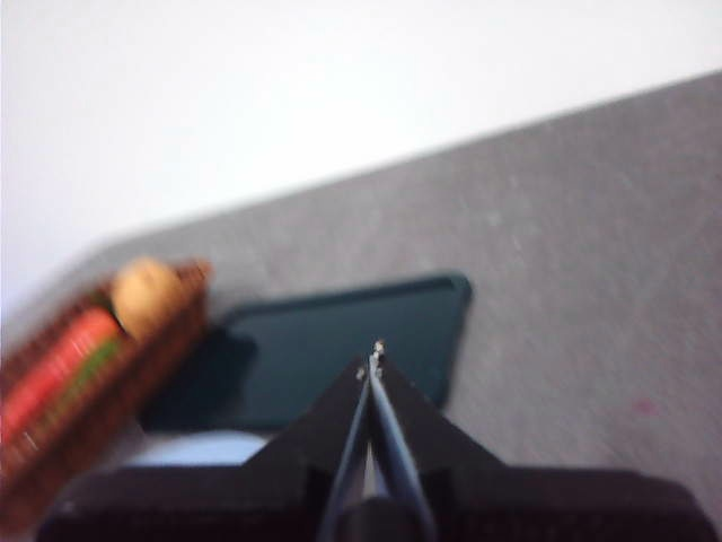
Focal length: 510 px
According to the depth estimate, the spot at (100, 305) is 56.8 centimeters from the camera.
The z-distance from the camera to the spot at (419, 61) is 69.9 centimeters.
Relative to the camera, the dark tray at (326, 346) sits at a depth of 42.2 centimeters.
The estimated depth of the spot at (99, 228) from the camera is 100.1 centimeters.
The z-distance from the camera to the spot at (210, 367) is 46.2 centimeters.
